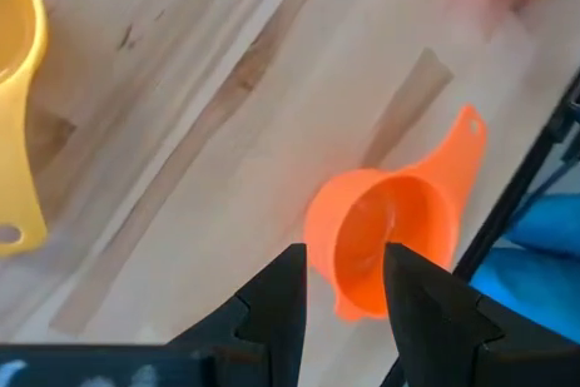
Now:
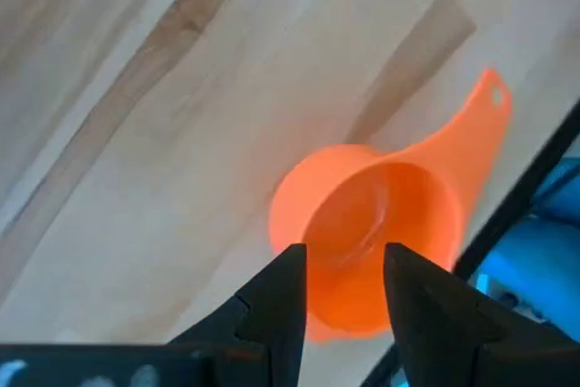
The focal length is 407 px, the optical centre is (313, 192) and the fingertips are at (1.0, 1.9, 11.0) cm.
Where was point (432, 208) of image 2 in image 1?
[431, 215]
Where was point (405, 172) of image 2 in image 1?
[409, 185]
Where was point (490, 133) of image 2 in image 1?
[473, 151]
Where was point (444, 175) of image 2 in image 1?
[439, 186]
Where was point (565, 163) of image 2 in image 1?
[541, 177]
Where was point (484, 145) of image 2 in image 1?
[469, 160]
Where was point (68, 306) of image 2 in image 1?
[151, 305]
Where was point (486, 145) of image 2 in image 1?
[471, 160]
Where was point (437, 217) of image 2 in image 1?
[436, 222]
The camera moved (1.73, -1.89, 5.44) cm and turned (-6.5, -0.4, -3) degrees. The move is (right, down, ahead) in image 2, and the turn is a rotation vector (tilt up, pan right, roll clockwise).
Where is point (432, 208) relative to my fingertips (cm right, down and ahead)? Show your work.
Same point in image 1: (431, 215)
Lens distortion: small
With the camera's turn undone = (431, 215) rotated by (6.5, 0.4, 3) degrees = (434, 175)
Parallax in y = 175 − 208 = -33 px
Pixels from centre = 175 − 192 = -17 px
Depth = (focal length × move down − pixels from centre × move ahead) / parallax = (407 × (-1.89) − (-17) × 5.44) / (-33) = (-769.23 − (-92.48)) / (-33) = -676.75 / (-33) = 20.5 cm
Right of the camera = (x − centre x) × depth / focal length = (432 − 313) × 20.5 / 407 = 6.0 cm
Down from the camera = (y − centre y) × depth / focal length = (208 − 192) × 20.5 / 407 = 0.8 cm
From the fingertips = (right, down, depth) − fingertips = (6.0, 0.8, 20.5) − (1.0, 1.9, 11.0) = (5.0, -1.1, 9.5) cm
If I closed now, would that point be between the fingertips? no
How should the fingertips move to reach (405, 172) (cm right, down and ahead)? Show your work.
Same point in image 1: (409, 185)
Lens distortion: small
With the camera's turn undone = (409, 185) rotated by (6.5, 0.4, 3) degrees = (414, 144)
Parallax in y = 144 − 172 = -28 px
Pixels from centre = 144 − 192 = -48 px
Depth = (focal length × move down − pixels from centre × move ahead) / parallax = (407 × (-1.89) − (-48) × 5.44) / (-28) = (-769.23 − (-261.12)) / (-28) = -508.11 / (-28) = 18.1 cm
Right of the camera = (x − centre x) × depth / focal length = (405 − 313) × 18.1 / 407 = 4.1 cm
Down from the camera = (y − centre y) × depth / focal length = (172 − 192) × 18.1 / 407 = -0.9 cm
From the fingertips = (right, down, depth) − fingertips = (4.1, -0.9, 18.1) − (1.0, 1.9, 11.0) = (3.1, -2.8, 7.1) cm
If I closed now, would that point be between the fingertips? no
